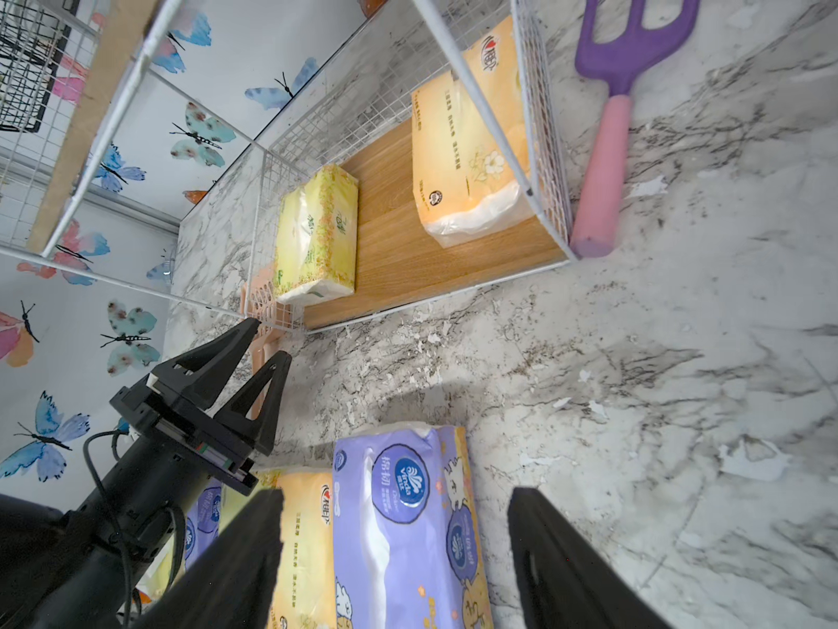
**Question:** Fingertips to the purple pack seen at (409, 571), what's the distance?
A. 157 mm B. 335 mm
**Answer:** A

